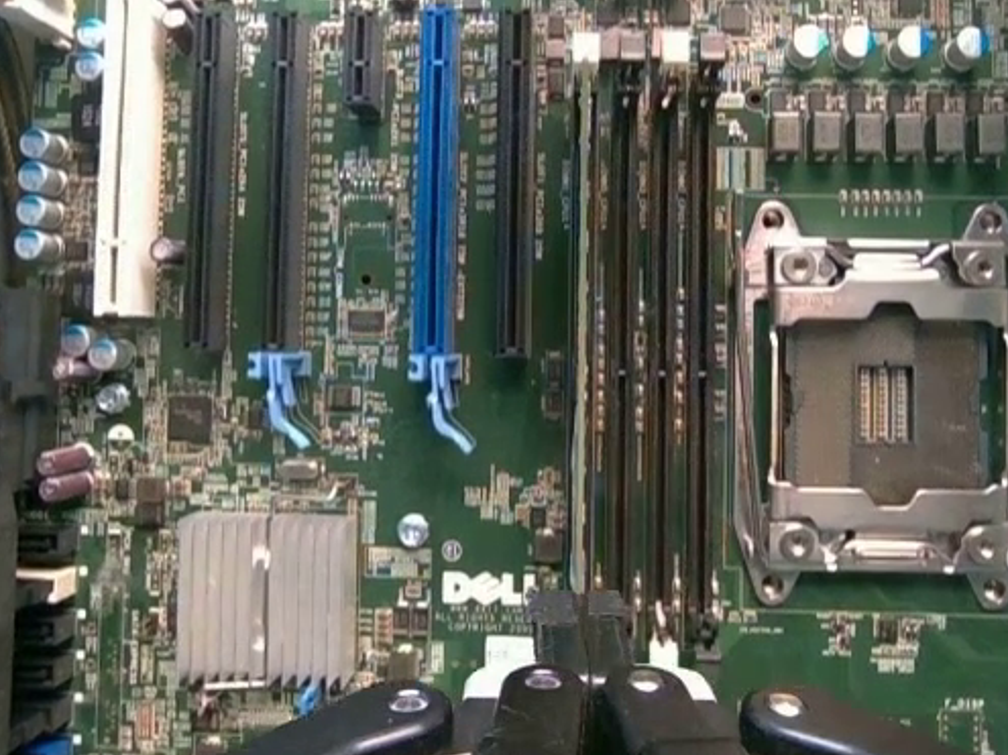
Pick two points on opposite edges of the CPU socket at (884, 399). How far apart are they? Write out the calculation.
True size ≈ 8.4 cm
Endpoints: (883, 239), (887, 571)
Size in pixels = √((887 − 883)² + (571 − 239)²) = 332 px
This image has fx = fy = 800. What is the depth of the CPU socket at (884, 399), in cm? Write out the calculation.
Distance from the camera = focal length × true size ÷ size in pixels = 800 × 8.4 ÷ 332 = 20.2 cm
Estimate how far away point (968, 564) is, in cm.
20.0
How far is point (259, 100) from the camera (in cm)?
22.0
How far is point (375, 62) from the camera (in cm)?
21.3
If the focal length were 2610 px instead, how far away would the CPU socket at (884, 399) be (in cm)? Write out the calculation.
Distance from the camera = focal length × true size ÷ size in pixels = 2610 × 8.4 ÷ 332 = 66.0 cm
